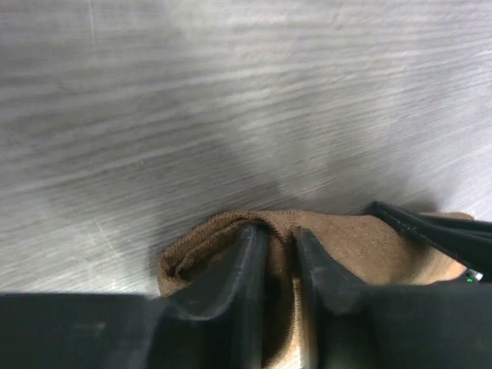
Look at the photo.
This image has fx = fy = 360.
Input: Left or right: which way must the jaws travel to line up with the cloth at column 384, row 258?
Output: From what I can see, right.
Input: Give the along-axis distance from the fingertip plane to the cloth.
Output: About 11 mm along the axis.
